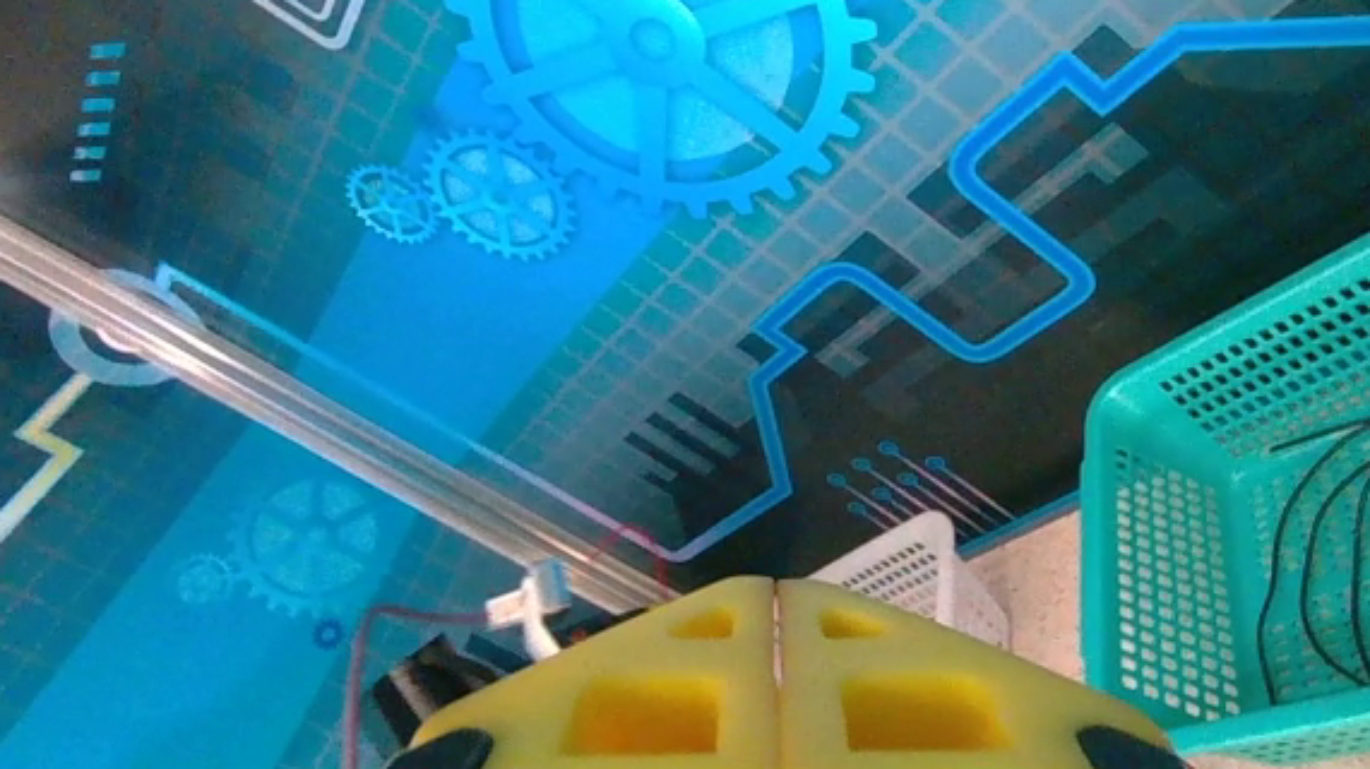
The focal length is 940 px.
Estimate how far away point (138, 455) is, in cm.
86.8
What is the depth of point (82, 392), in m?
0.87
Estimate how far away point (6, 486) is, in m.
0.80
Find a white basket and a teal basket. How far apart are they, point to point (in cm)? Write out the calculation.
White basket: at (912, 568), depth ≈ 77.6 cm
Teal basket: at (1306, 484), depth ≈ 58.6 cm
Offset across the image ≈ 24.5 cm
Depth offset = 77.6 - 58.6 = 19.0 cm
Distance = √(offset across the image² + depth offset²) = √(24.5² + 19.0²) = 31.0 cm
